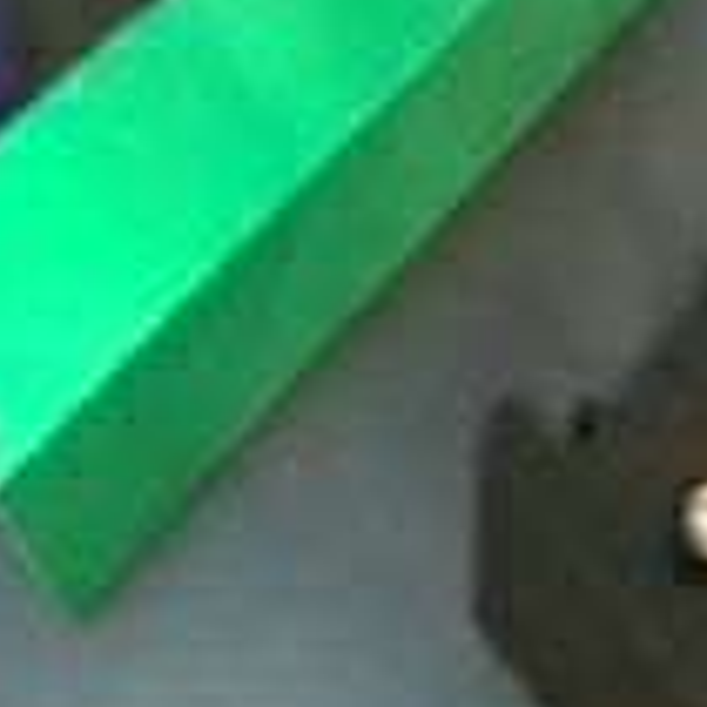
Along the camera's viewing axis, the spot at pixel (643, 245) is 190 mm out.
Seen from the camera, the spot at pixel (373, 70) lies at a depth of 162 mm.
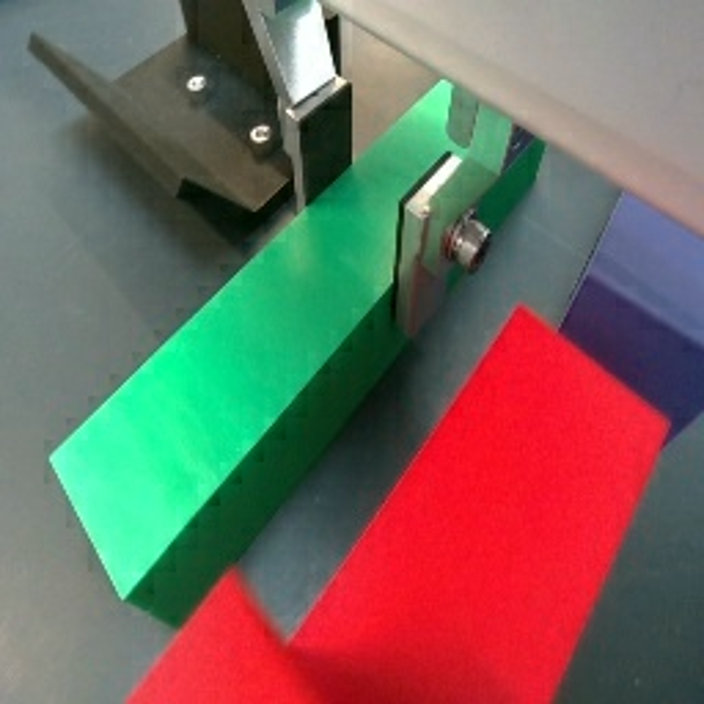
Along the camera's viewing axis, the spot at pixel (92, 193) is 205 mm out.
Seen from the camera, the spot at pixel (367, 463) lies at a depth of 143 mm.
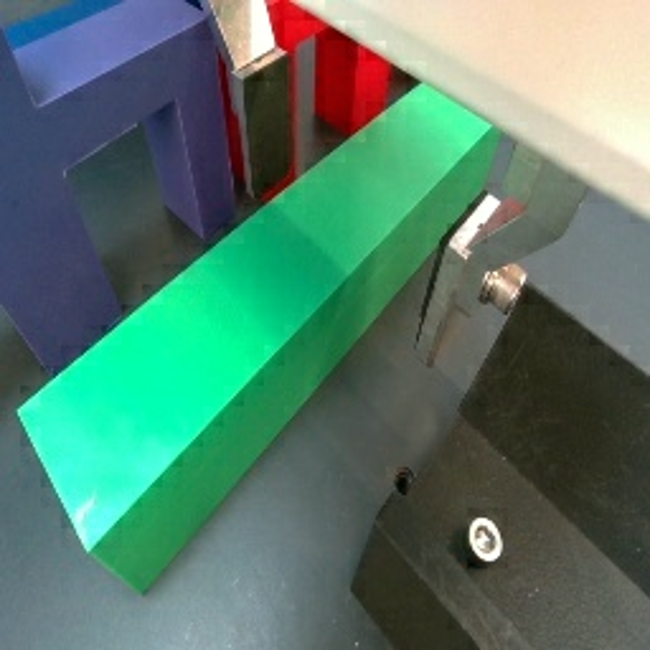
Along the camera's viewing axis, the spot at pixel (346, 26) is 72 mm out.
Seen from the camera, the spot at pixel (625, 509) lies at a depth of 115 mm.
